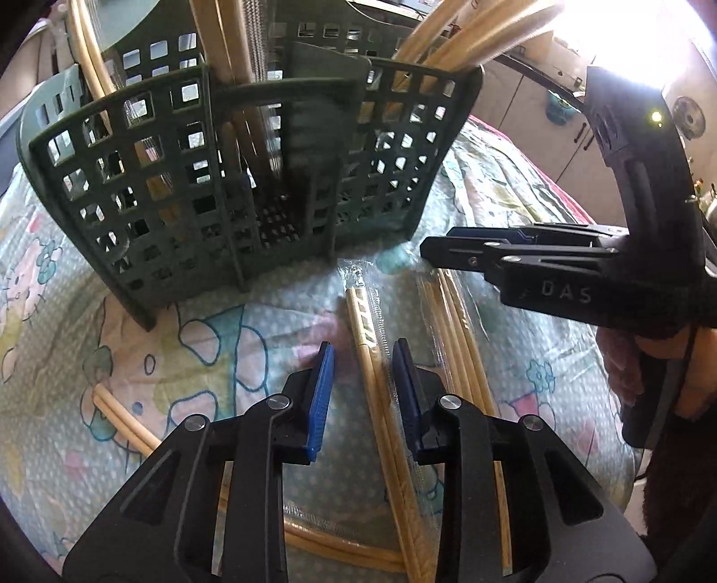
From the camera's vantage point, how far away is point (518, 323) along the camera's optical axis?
153 millimetres

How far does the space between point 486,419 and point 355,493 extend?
0.065m

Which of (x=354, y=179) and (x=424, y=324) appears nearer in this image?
(x=354, y=179)

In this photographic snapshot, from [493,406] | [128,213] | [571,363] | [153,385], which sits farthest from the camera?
[571,363]

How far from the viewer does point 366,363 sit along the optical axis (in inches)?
4.57

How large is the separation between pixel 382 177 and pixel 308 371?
0.093m

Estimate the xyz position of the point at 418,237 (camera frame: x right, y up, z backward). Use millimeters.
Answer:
(40, 32, -177)

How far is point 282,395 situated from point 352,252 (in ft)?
0.319

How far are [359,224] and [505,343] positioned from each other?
10.9 cm

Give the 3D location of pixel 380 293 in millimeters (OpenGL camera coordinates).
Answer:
(12, -4, -146)

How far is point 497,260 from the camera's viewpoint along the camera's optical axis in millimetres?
113

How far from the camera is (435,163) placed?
0.437 ft

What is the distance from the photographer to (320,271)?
147 millimetres

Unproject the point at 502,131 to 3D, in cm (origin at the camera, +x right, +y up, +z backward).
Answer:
(75.9, 80.9, -114.1)

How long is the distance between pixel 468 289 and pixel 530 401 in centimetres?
7.8

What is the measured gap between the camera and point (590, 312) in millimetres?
68

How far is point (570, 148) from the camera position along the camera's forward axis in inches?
36.52

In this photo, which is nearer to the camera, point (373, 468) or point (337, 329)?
point (373, 468)

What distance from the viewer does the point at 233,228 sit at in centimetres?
10.3

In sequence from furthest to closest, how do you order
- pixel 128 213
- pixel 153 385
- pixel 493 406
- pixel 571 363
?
1. pixel 571 363
2. pixel 493 406
3. pixel 153 385
4. pixel 128 213

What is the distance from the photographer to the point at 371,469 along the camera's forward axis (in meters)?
0.097

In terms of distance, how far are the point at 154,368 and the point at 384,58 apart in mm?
160

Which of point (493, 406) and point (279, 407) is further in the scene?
point (493, 406)
